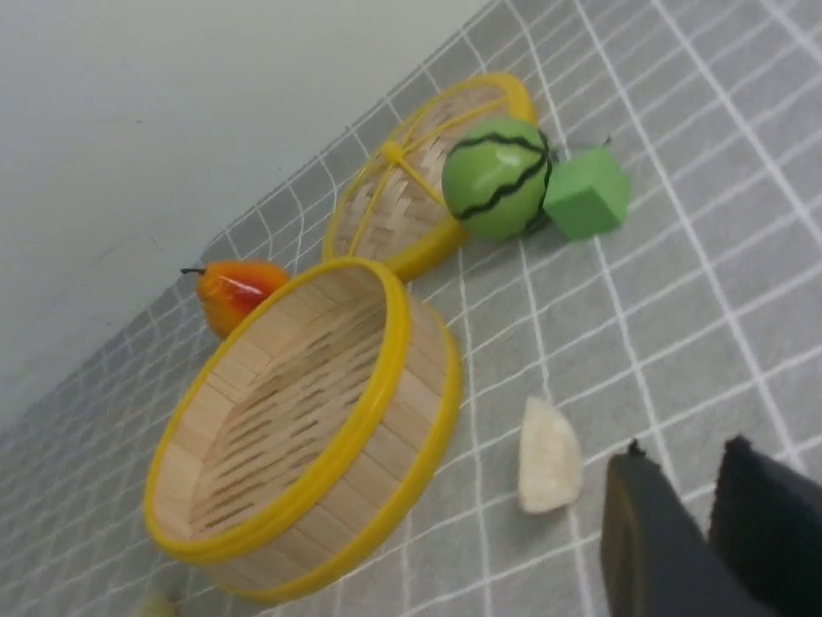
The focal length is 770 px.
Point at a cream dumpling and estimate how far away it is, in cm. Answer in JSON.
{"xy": [547, 458], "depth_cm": 37.1}
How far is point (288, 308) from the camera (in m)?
0.587
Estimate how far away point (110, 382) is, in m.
0.916
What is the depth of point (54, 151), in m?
0.836
